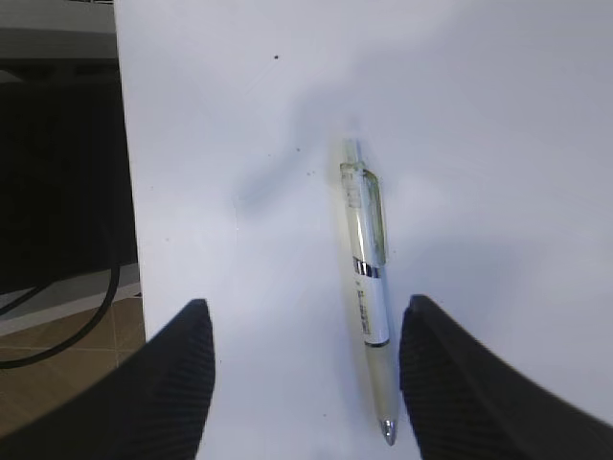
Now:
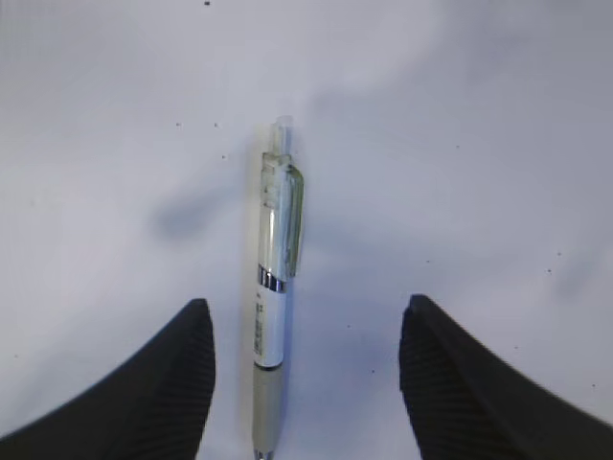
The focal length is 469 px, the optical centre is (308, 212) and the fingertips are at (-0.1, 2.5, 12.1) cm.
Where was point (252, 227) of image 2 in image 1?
[342, 226]
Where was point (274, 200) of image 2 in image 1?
[356, 201]
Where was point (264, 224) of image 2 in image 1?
[352, 222]
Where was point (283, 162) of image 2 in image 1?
[358, 168]
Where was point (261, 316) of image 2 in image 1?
[363, 300]
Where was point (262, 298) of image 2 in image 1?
[362, 285]
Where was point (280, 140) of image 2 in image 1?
[352, 151]
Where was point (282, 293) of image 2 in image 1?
[377, 279]
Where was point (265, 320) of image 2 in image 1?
[367, 303]
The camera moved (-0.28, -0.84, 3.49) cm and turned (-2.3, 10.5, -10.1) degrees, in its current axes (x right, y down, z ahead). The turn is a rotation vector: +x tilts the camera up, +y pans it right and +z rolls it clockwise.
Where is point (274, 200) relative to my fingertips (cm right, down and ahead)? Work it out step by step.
Match in image 1: (356, 201)
Lens distortion: small
Without the rotation = (356, 201) rotated by (2.3, -10.5, 10.1) degrees = (273, 183)
Parallax in y = 183 - 200 = -17 px
Pixels from centre = 183 - 212 = -29 px
Depth = (focal length * move down - pixels from centre * move ahead) / parallax = (469 * (-0.84) - (-29) * 3.49) / (-17) = (-393.96 - (-101.21)) / (-17) = -292.75 / (-17) = 17.2 cm
Right of the camera = (x - centre x) * depth / focal length = (274 - 308) * 17.2 / 469 = -1.2 cm
Down from the camera = (y - centre y) * depth / focal length = (200 - 212) * 17.2 / 469 = -0.4 cm
From the fingertips = (right, down, depth) - fingertips = (-1.2, -0.4, 17.2) - (-0.1, 2.5, 12.1) = (-1.1, -2.9, 5.1) cm
If I closed now, would that point be between the fingertips? no
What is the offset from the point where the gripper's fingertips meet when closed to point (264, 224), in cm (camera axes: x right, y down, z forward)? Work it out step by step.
Match in image 1: (352, 222)
Lens distortion: small
Without the rotation = (352, 222) rotated by (2.3, -10.5, 10.1) degrees = (265, 203)
Parallax in y = 203 - 224 = -21 px
Pixels from centre = 203 - 212 = -9 px
Depth = (focal length * move down - pixels from centre * move ahead) / parallax = (469 * (-0.84) - (-9) * 3.49) / (-21) = (-393.96 - (-31.41)) / (-21) = -362.55 / (-21) = 17.3 cm
Right of the camera = (x - centre x) * depth / focal length = (264 - 308) * 17.3 / 469 = -1.6 cm
Down from the camera = (y - centre y) * depth / focal length = (224 - 212) * 17.3 / 469 = 0.4 cm
From the fingertips = (right, down, depth) - fingertips = (-1.6, 0.4, 17.3) - (-0.1, 2.5, 12.1) = (-1.5, -2.1, 5.2) cm
If I closed now, would that point be between the fingertips? no
